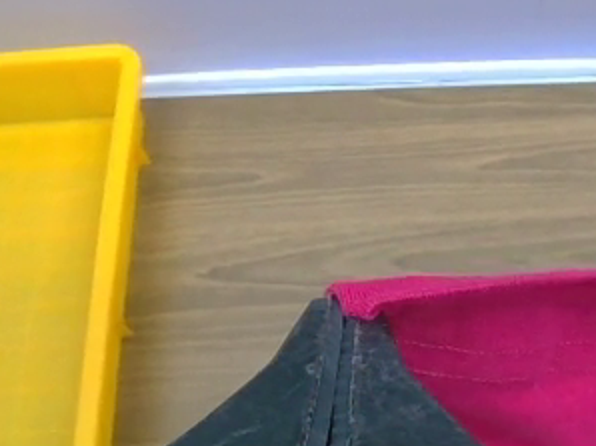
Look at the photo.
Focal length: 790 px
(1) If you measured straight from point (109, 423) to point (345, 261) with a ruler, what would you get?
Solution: 17cm.
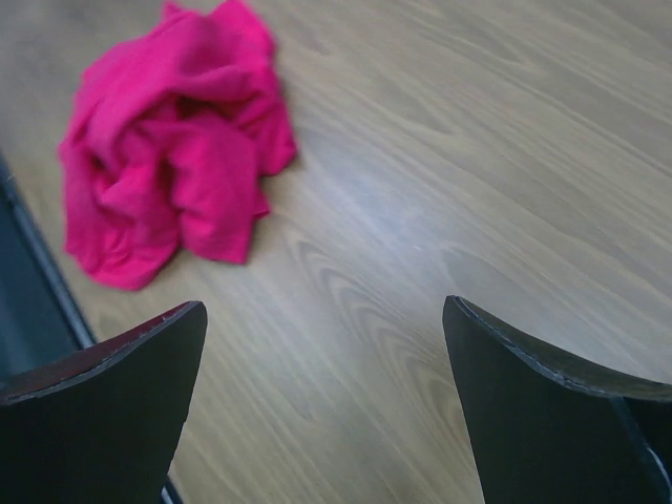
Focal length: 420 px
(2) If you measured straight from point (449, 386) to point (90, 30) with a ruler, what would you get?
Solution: 53cm.
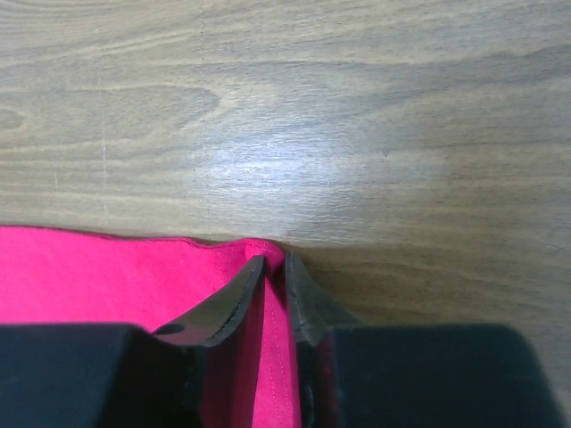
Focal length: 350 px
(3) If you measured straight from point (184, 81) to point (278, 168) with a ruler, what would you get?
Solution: 6cm.
